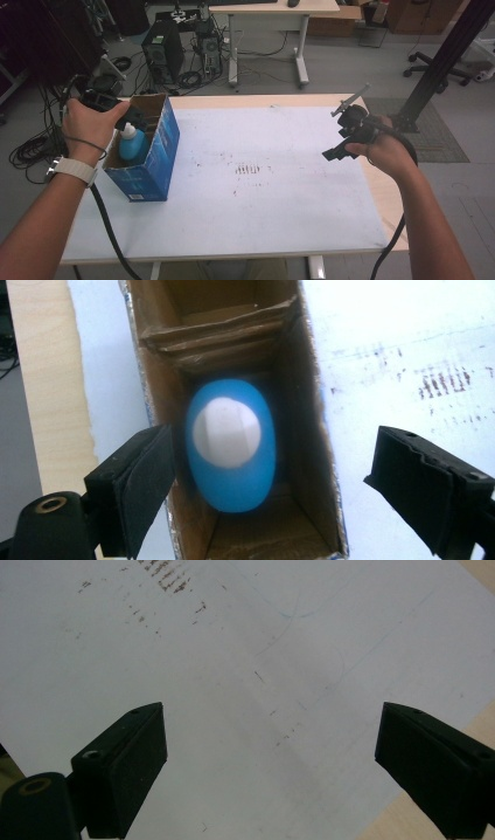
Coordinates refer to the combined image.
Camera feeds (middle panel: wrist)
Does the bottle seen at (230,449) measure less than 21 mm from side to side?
no

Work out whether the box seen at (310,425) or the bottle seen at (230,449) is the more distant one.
the box

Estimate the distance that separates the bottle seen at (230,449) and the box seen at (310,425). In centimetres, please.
6.3 cm

